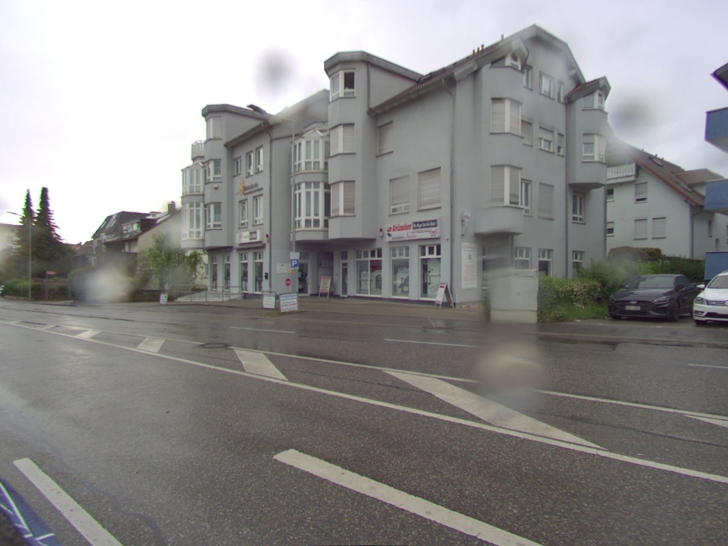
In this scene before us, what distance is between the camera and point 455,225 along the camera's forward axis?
62.0 ft

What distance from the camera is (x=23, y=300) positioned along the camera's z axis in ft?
163

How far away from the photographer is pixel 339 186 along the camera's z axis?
22.7 meters

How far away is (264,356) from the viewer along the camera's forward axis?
25.6 meters

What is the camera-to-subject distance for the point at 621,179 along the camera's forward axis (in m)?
35.3

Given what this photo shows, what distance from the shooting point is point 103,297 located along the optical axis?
36344mm

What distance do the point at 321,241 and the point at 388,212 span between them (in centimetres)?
409

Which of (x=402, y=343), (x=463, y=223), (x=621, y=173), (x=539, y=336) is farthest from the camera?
(x=621, y=173)

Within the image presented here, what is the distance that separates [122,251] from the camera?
207 feet

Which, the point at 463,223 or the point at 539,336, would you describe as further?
the point at 463,223

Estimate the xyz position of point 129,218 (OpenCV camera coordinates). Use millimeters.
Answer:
(-35546, -8074, 69020)

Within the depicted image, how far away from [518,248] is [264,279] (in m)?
13.9

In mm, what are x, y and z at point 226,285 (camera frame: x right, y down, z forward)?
(-9370, 845, 30983)

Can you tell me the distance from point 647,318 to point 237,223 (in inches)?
921

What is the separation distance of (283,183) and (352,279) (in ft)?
21.7

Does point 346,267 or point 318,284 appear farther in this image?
point 318,284

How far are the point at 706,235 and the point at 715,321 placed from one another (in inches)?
1140

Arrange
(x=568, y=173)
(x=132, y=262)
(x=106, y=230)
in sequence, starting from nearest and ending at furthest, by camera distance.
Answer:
(x=568, y=173)
(x=132, y=262)
(x=106, y=230)

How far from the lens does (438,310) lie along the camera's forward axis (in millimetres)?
18915

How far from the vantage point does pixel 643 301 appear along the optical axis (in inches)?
519

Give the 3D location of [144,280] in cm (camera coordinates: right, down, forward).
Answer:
(-2154, 72, 4468)

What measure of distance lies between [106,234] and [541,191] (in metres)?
69.1

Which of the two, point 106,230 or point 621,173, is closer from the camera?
point 621,173
